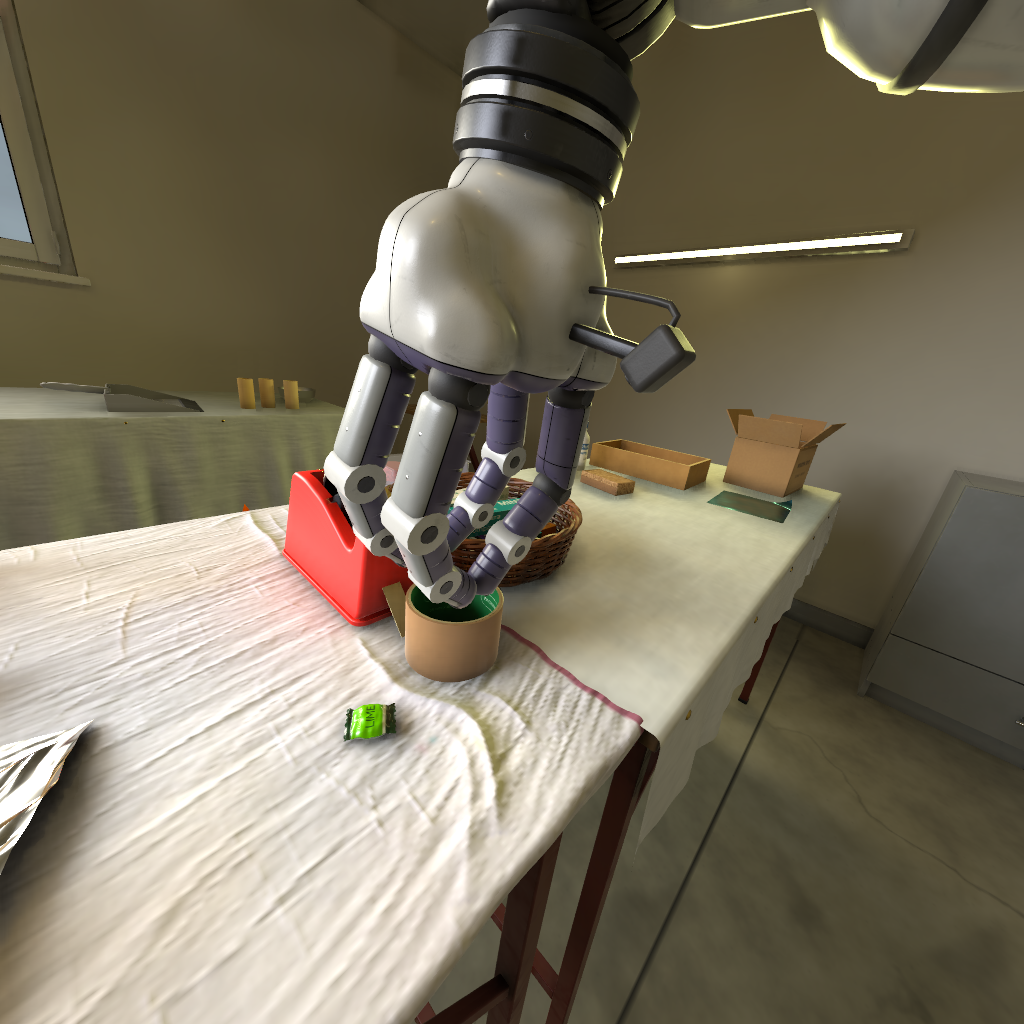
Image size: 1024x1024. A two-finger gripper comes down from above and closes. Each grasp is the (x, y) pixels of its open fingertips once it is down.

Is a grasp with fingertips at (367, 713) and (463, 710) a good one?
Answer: No

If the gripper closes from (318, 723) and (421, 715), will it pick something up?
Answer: Yes

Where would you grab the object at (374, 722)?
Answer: [[335, 731], [404, 720]]

